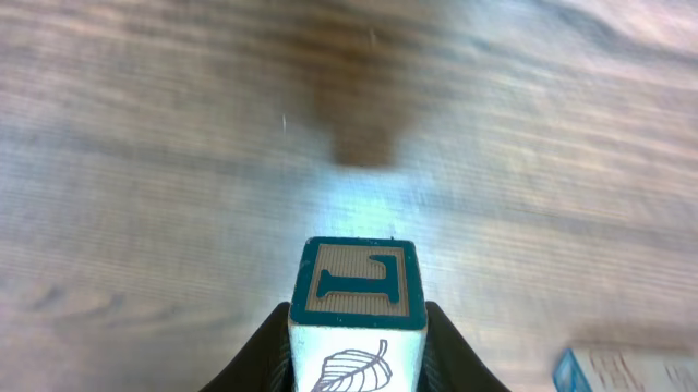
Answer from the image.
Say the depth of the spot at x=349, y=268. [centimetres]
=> Its depth is about 8.7 cm.
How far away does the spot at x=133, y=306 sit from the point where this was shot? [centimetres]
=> About 18.5 cm.
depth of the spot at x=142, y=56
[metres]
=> Looks like 0.116 m.
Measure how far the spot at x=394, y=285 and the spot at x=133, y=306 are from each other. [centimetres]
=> approx 16.5 cm
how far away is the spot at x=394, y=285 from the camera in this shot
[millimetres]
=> I'd say 82 mm.
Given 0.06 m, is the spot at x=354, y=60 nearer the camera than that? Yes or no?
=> No.
